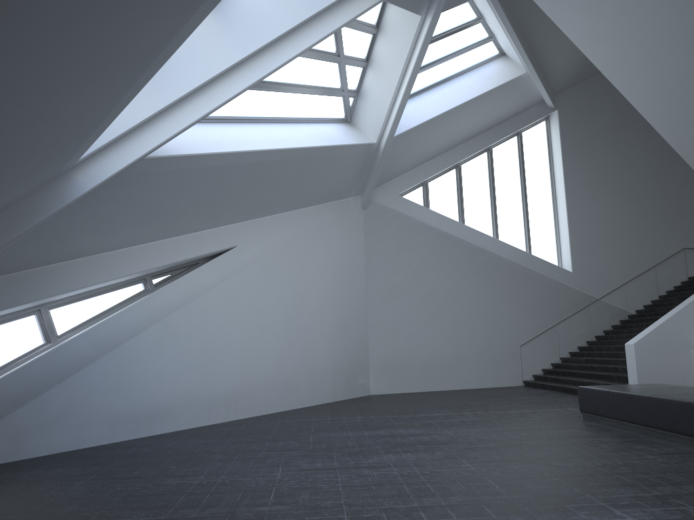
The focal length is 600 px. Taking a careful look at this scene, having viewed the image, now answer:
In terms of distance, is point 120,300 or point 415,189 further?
point 415,189

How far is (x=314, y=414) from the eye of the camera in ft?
41.8

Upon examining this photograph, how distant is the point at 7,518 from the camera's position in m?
5.21

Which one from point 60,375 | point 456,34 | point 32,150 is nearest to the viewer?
point 32,150

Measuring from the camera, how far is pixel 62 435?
881cm

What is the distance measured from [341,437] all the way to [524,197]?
14.2 meters

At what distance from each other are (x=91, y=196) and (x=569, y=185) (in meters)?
16.9

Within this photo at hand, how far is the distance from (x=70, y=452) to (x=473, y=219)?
48.8 ft

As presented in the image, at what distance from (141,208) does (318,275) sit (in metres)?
6.25

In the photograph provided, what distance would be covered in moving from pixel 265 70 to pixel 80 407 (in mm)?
6052

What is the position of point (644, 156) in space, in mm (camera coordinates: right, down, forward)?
(11148, -3894, 22495)

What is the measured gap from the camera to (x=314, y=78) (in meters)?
14.0

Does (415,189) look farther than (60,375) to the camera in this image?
Yes

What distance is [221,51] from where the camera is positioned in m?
9.31

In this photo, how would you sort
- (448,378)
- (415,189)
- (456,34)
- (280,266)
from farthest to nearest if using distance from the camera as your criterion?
(415,189), (448,378), (456,34), (280,266)

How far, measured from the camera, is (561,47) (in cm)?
1913

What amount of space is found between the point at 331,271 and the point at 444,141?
19.9 feet

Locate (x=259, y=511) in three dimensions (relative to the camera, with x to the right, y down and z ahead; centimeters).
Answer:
(-75, 216, 515)

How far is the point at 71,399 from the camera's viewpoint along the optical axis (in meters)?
8.99

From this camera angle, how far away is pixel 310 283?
15265 mm

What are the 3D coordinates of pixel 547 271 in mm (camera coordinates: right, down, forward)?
(6756, 400, 20275)

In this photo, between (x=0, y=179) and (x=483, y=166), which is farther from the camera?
(x=483, y=166)

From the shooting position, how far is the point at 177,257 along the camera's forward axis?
11518mm
